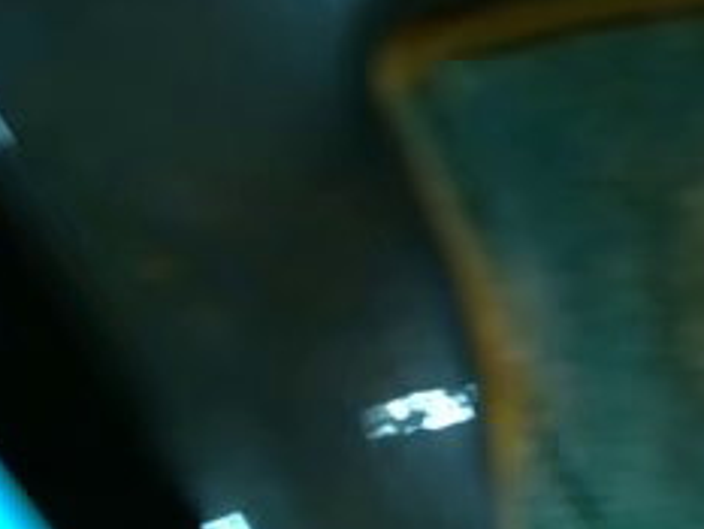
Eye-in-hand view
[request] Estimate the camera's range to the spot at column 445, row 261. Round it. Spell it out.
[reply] Eighteen centimetres.
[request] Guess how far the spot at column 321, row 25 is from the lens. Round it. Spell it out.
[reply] Sixteen centimetres.
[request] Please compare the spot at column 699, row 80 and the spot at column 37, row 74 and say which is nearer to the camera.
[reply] The spot at column 699, row 80.
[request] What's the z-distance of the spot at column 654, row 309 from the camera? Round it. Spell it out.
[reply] Sixteen centimetres.
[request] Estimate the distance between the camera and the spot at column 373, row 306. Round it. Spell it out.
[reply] Eighteen centimetres.
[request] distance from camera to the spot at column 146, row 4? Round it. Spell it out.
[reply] Sixteen centimetres.
